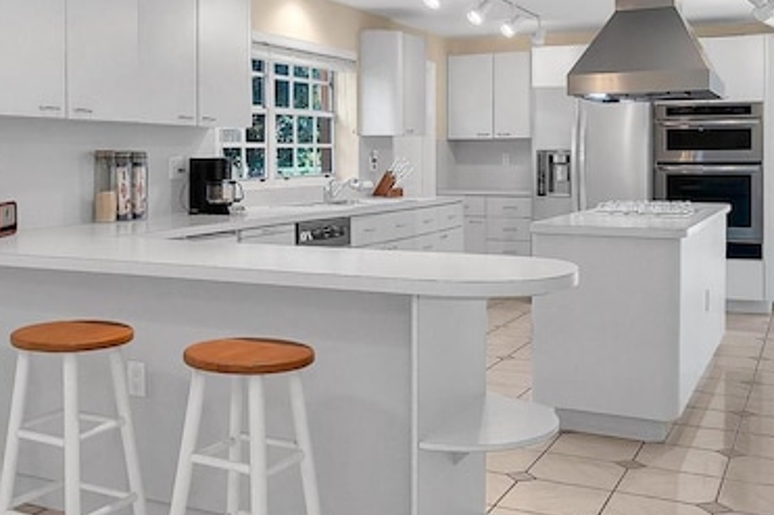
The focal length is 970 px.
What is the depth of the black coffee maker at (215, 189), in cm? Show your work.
Endpoints: (215, 157), (215, 214)
True size ≈ 28.9 cm
Size in the image = 214 − 157 = 57 px
Depth = focal length × true size ÷ size in the image = 970 × 28.9 ÷ 57 = 491.8 cm
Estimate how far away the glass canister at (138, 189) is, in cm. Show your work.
Endpoints: (139, 151), (140, 219)
True size ≈ 32.2 cm
Size in the image = √((140 − 139)² + (219 − 151)²) = 68 px
Depth = focal length × true size ÷ size in the image = 970 × 32.2 ÷ 68 = 459.3 cm
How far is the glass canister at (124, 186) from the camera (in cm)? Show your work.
Endpoints: (122, 152), (123, 221)
True size ≈ 31.9 cm
Size in the image = √((123 − 122)² + (221 − 152)²) = 69 px
Depth = focal length × true size ÷ size in the image = 970 × 31.9 ÷ 69 = 448.4 cm
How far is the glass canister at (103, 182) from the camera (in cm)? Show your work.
Endpoints: (105, 150), (105, 223)
True size ≈ 33.4 cm
Size in the image = 223 − 150 = 73 px
Depth = focal length × true size ÷ size in the image = 970 × 33.4 ÷ 73 = 443.8 cm
